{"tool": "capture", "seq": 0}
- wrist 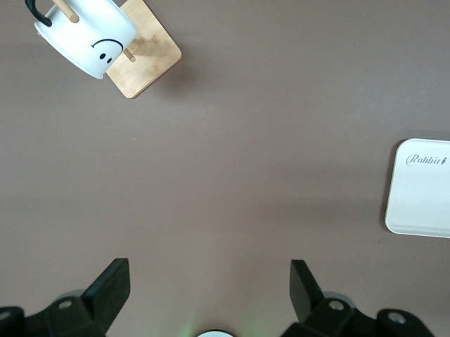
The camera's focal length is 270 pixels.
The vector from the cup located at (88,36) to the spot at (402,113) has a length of 617 mm.
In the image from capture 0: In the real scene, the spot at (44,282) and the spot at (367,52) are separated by 956 mm, point to point.
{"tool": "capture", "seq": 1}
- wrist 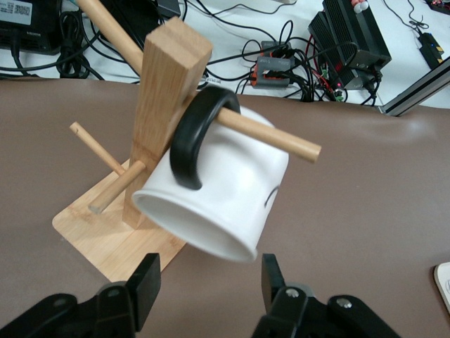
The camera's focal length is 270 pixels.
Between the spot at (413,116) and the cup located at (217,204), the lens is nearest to the cup located at (217,204).
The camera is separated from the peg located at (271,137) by 148 mm.
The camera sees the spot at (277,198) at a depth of 532 mm.
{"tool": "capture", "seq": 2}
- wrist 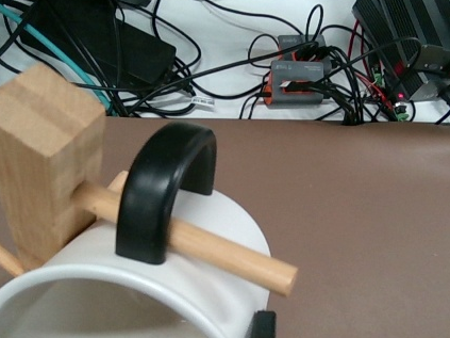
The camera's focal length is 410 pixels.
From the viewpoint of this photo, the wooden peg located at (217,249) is 134 mm away.
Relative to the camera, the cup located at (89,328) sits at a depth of 193 mm.
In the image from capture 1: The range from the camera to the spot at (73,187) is 407 mm.
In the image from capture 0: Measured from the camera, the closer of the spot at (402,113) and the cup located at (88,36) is the cup located at (88,36).
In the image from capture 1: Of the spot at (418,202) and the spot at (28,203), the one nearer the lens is the spot at (28,203).
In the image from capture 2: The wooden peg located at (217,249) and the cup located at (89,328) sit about 96 mm from each other.
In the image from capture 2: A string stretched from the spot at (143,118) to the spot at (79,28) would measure 138 mm.
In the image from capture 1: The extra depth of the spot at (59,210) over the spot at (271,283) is 264 mm.
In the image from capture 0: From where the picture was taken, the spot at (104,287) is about 119 mm away.
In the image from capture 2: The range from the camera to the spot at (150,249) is 128 mm.
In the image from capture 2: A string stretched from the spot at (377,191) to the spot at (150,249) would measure 536 mm.
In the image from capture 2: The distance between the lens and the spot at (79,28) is 564 mm.
